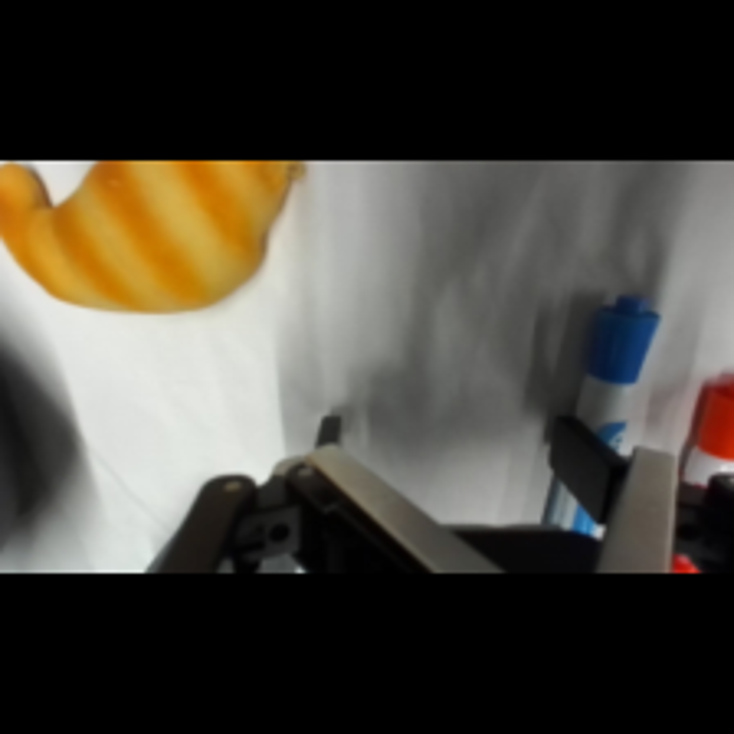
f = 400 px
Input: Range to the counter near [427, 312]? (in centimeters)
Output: 13.9 cm, roughly.
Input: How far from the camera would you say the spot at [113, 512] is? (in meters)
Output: About 0.182 m from the camera.
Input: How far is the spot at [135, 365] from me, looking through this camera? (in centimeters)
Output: Depth: 15.5 cm.
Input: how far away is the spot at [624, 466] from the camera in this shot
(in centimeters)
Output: 10.9 cm, roughly.
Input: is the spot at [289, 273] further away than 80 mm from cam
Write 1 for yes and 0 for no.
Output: 1
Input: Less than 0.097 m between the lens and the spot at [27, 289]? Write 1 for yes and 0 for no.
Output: 0
